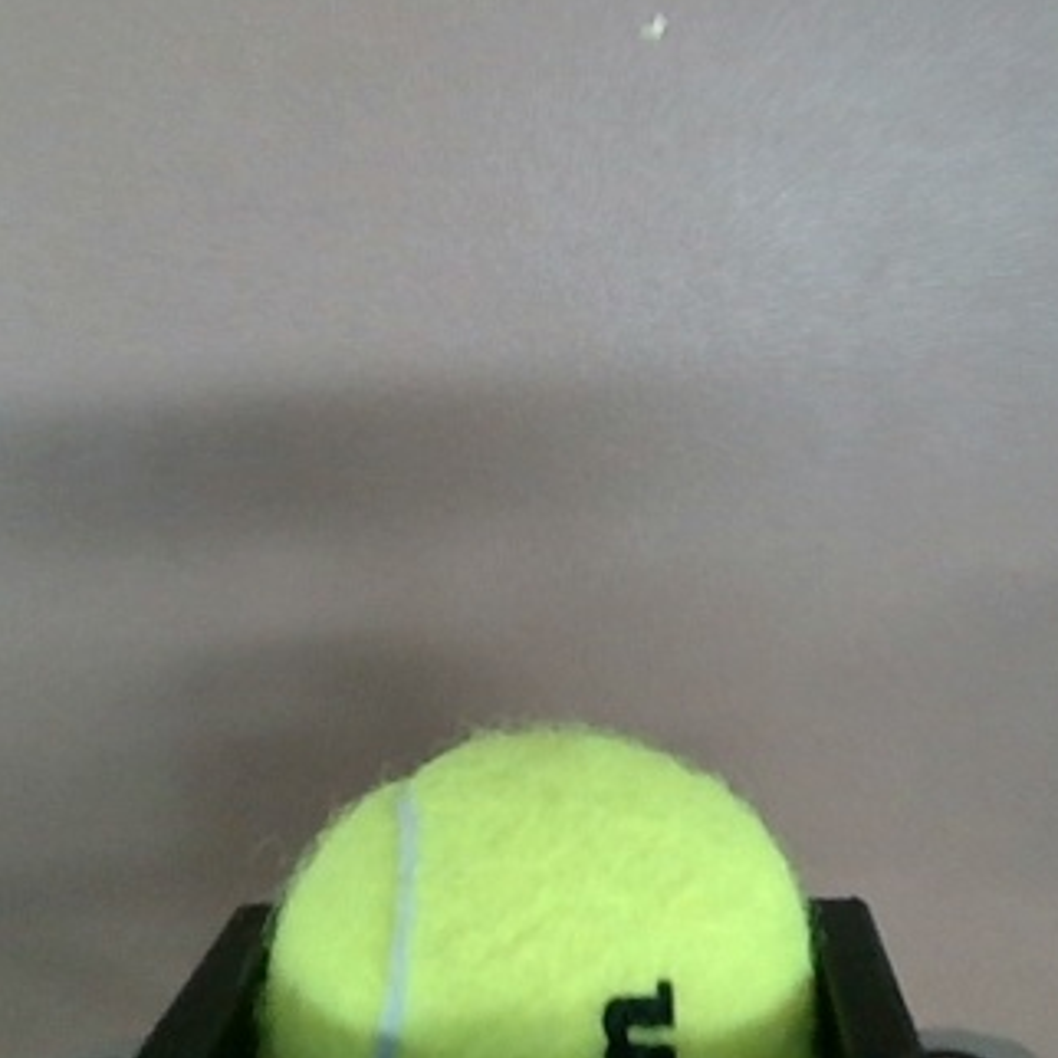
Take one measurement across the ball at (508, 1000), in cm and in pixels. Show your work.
Real size ≈ 5.6 cm
Opposite edges: (264, 1000), (816, 1000)
Size in pixels = 816 − 264 = 552 px
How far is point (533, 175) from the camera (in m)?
0.257
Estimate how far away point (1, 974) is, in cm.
27.5
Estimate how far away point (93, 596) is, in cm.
26.5
